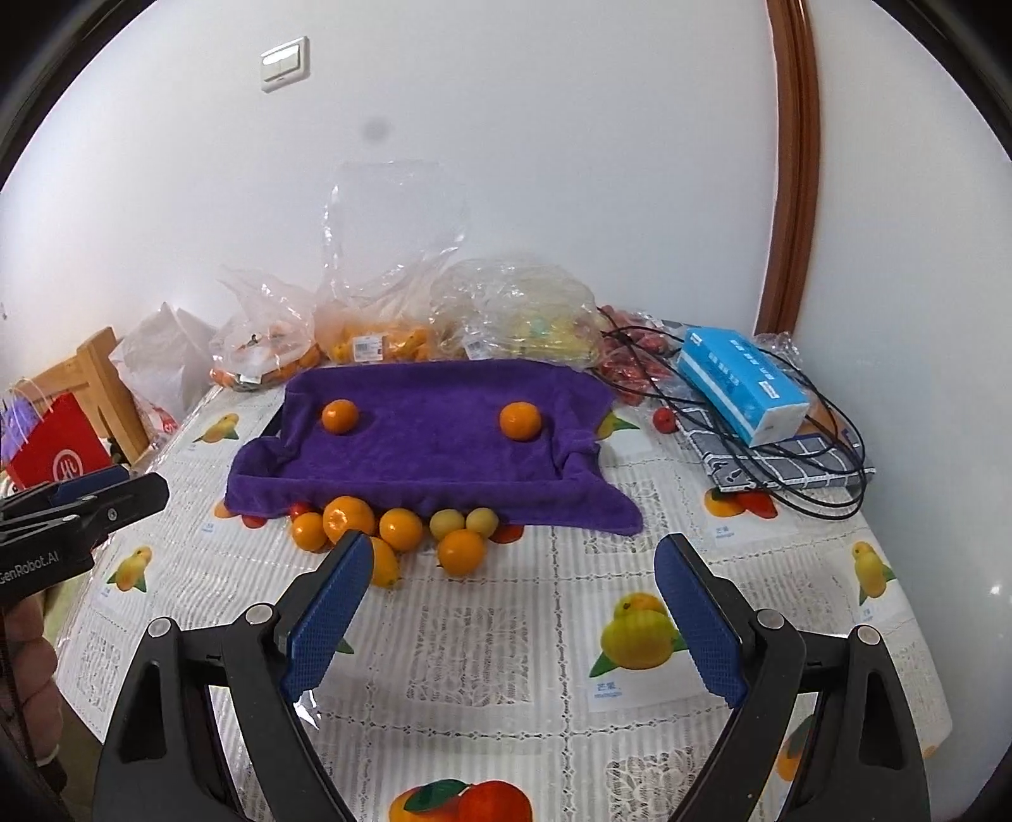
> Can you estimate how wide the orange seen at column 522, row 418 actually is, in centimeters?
4.2 centimeters
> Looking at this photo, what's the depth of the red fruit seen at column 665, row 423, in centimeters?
39.7 centimeters
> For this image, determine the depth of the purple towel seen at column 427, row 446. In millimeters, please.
388 millimeters
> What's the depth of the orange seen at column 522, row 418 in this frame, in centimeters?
37.8 centimeters
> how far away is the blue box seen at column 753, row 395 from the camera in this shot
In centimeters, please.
33.7 centimeters
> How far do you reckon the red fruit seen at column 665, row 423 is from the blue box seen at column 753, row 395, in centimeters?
10.2 centimeters
